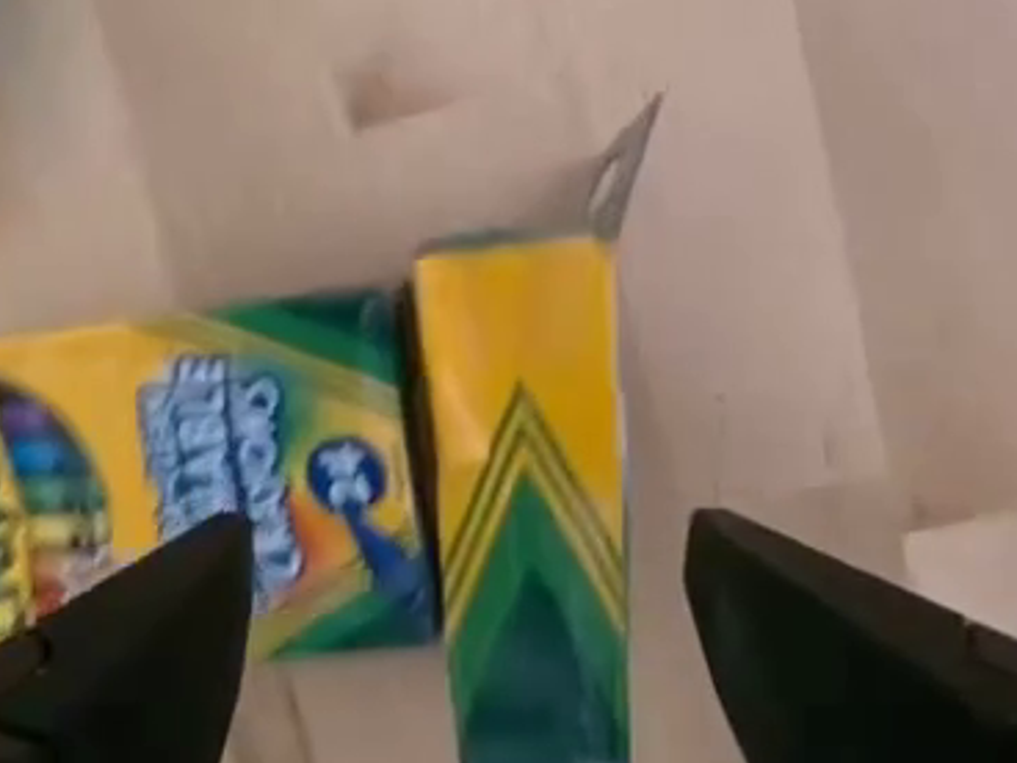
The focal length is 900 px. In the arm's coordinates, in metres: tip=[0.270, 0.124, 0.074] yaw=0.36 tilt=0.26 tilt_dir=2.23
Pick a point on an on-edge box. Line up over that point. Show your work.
On-edge box: at (537, 529)
Where the gripper would land: (481, 510)
Gap right in the image: about 0.007 m
Gap up in the image: about -0.003 m
Image right, in the arm's axes = (cos(yaw), sin(yaw)) = (cos(0.36), sin(0.36)) = (0.936, 0.352)
Image up, in the arm's axes = (-sin(yaw), cos(yaw)) = (-0.352, 0.936)
Move = gap right * image right + gap up * image up = 0.007 * (0.936, 0.352) + (-0.003) * (-0.352, 0.936) = (0.008, 0.000) m
New position = tip + move = (0.270, 0.124) + (0.008, 0.000) = (0.278, 0.124) m
Length of the move = sqrt(0.008^2 + 0.000^2) = 0.008 m
Lined up before the move (within 0.02 m)? 0.008 < 0.02, so yes
